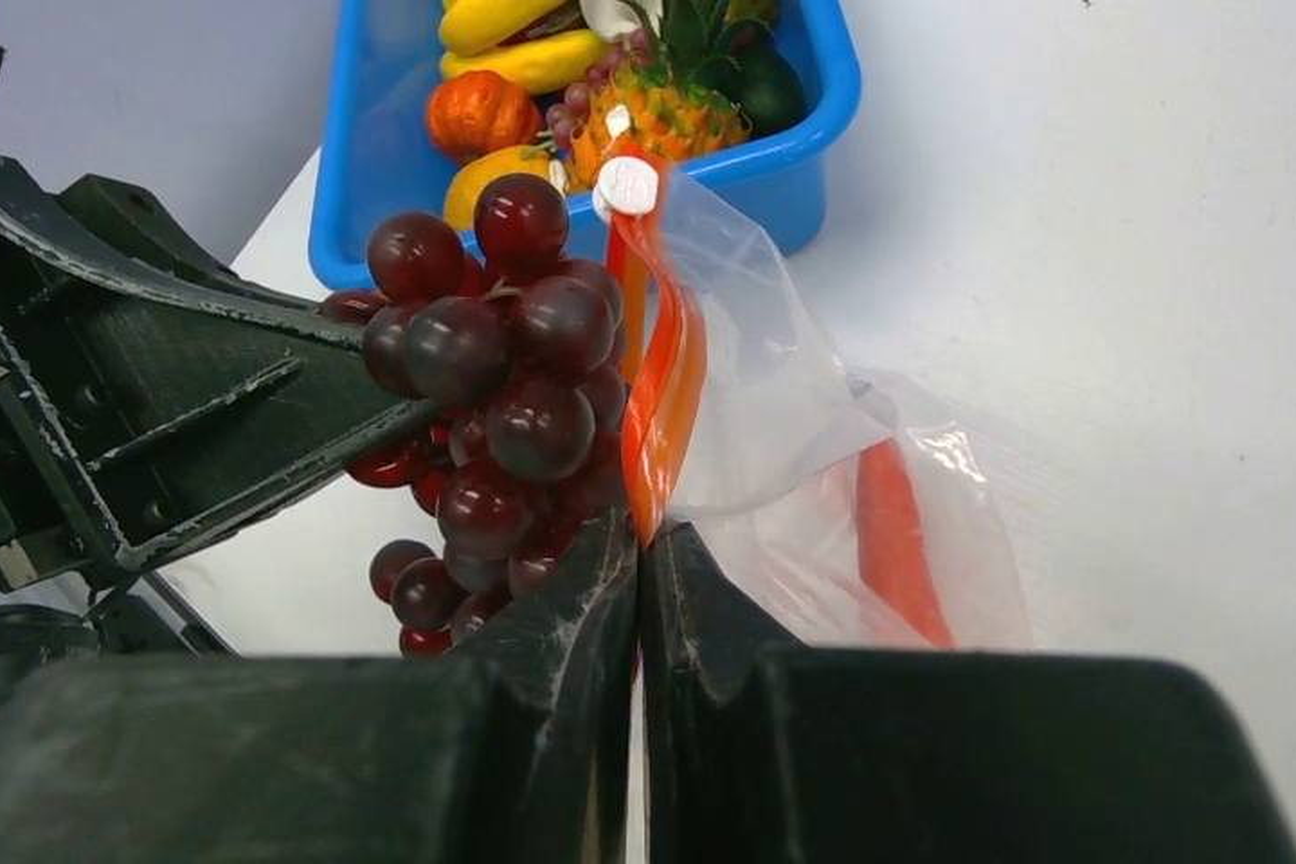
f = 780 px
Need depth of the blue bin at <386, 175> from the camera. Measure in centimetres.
49.6 centimetres or so.

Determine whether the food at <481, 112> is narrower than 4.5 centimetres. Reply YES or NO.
NO

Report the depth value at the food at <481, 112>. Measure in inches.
About 20.2 inches.

